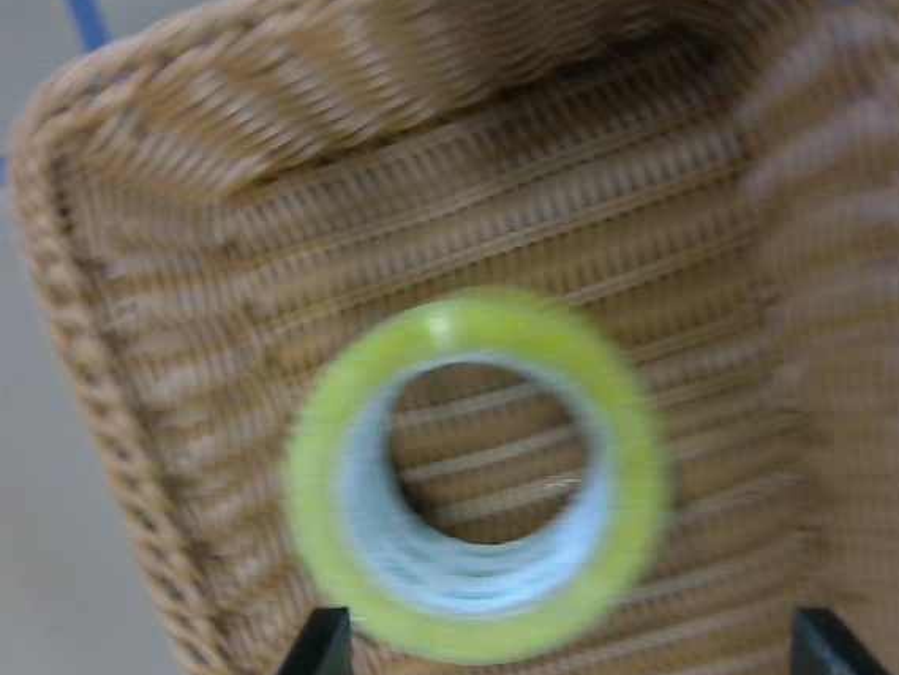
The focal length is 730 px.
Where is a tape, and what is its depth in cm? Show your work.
Pixel: (447, 598)
Endpoints: (307, 565), (645, 396)
Size in the image = sqrt((645 - 307)^2 + (565 - 396)^2) = 378 px
Physical size ≈ 12.4 cm
Distance from the camera = focal length * physical size / size in the image = 730 * 12.4 / 378 = 23.9 cm
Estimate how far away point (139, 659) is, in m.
0.320
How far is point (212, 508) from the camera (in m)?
0.239
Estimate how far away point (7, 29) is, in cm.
27.2
